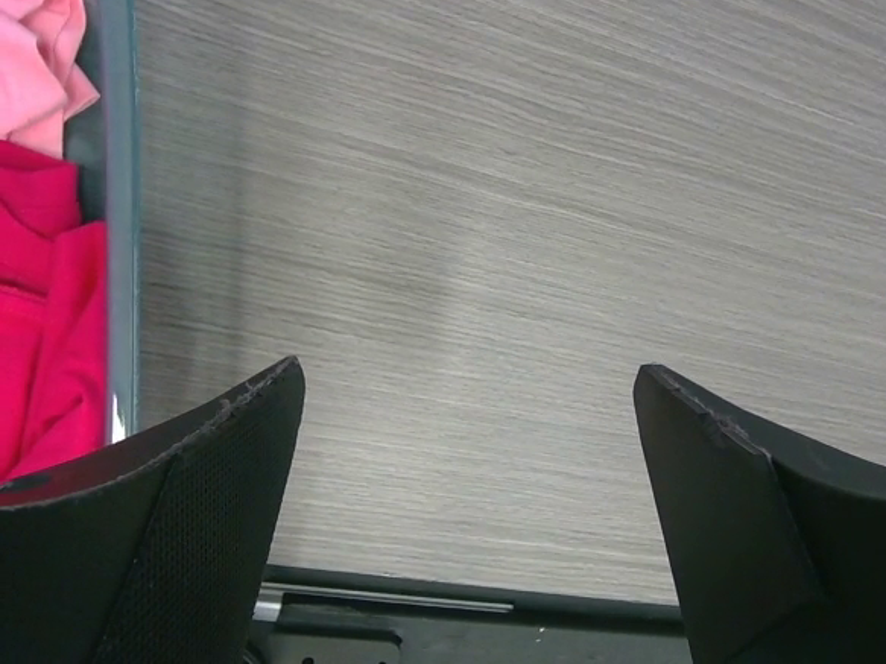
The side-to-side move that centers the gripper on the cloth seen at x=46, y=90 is 7.2 inches left.
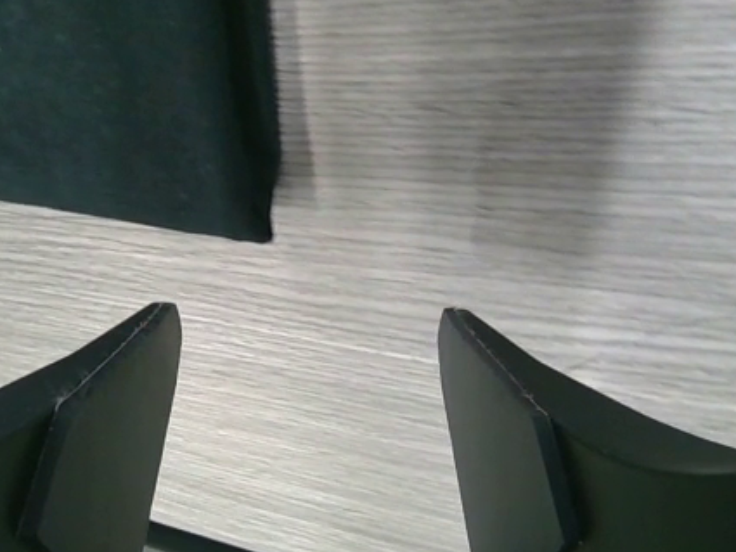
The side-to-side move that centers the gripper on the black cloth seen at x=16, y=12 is 2.8 inches left.
